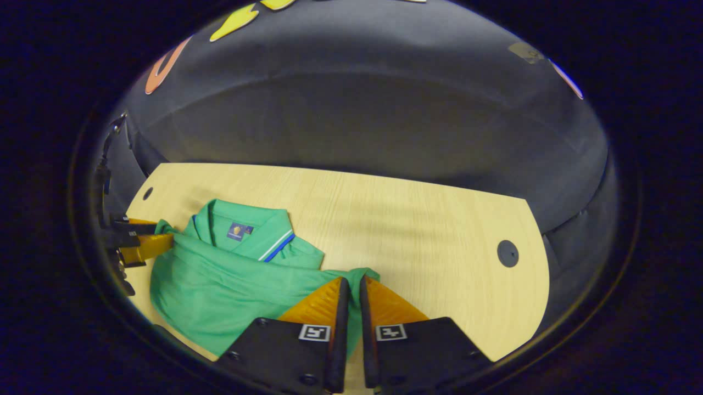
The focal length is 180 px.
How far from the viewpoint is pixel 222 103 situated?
0.187m

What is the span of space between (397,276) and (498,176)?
10.86 inches

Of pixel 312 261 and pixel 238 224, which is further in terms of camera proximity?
pixel 238 224

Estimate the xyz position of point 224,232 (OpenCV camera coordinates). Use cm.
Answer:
(-18.6, 4.9, 20.5)

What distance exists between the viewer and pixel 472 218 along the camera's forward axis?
9.11 inches

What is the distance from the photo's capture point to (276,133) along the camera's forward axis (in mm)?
245

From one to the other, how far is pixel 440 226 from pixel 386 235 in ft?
0.266

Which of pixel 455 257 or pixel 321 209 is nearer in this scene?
pixel 455 257

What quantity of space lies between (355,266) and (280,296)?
0.093 m

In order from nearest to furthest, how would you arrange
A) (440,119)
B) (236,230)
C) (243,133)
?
(440,119), (236,230), (243,133)

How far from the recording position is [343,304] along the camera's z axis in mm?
95

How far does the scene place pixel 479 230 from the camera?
216mm

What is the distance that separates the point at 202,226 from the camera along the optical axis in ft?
0.639

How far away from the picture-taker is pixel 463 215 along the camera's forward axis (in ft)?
0.775

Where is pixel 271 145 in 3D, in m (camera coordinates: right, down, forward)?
(-0.140, -0.113, 0.268)

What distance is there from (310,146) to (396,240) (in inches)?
8.11

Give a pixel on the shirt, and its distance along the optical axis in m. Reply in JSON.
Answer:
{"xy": [219, 285], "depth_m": 0.144}

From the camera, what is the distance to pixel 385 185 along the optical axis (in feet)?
0.909
